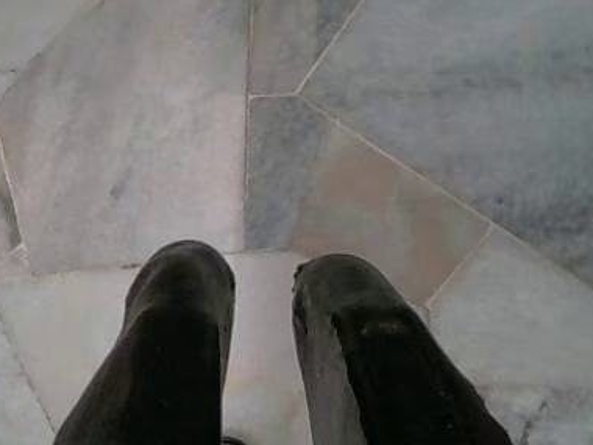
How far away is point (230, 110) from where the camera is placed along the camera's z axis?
2.247ft

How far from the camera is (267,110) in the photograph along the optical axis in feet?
2.258

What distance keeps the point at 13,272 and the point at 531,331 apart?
21.56 inches

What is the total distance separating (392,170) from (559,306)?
8.74 inches

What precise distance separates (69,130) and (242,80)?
0.655 ft

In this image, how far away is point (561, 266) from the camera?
68.3 cm

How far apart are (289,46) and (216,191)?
184mm

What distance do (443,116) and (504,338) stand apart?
0.799 feet

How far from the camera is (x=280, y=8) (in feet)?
2.328

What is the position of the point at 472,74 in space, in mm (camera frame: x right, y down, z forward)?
(190, -163, 712)

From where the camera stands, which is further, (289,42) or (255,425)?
(289,42)

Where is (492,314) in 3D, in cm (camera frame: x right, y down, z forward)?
(20.1, 9.6, 66.9)

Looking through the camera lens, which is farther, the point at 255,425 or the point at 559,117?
the point at 559,117

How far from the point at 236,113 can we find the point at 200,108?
1.57 inches

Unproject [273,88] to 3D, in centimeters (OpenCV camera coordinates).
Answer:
(-2.7, -14.8, 69.3)

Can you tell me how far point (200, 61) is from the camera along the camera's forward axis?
693 mm

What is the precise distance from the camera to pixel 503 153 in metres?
0.699

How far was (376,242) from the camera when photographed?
67.1cm

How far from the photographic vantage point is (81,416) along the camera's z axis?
0.065 m

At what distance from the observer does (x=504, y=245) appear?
2.237ft
